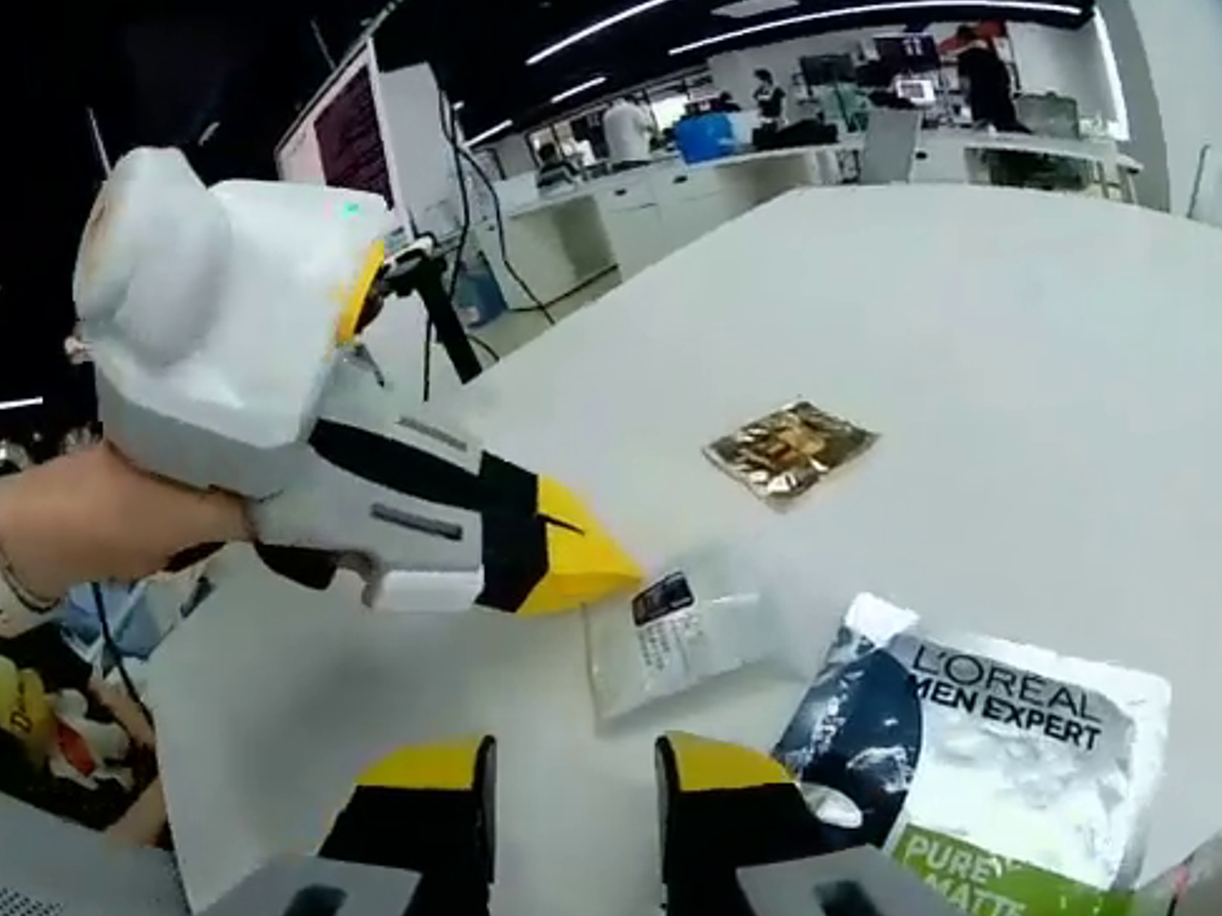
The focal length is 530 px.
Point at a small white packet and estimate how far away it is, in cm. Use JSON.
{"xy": [703, 621], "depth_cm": 17.2}
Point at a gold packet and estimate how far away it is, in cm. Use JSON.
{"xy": [789, 450], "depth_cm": 22.7}
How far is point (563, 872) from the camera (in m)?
0.118
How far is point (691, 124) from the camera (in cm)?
206.3
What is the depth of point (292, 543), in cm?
12.1
